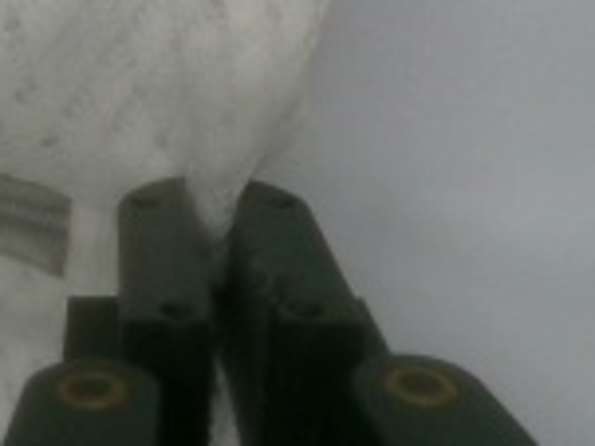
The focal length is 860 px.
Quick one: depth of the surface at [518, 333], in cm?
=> That's 16.2 centimetres.
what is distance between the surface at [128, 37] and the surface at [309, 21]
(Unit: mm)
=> About 24 millimetres, straight-line.
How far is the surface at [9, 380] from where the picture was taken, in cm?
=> That's 13.4 centimetres.
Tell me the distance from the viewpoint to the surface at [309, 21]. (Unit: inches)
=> Depth: 4.4 inches.
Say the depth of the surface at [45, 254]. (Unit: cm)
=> The surface at [45, 254] sits about 12.1 centimetres away.
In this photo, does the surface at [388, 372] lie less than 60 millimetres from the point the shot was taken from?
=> Nope
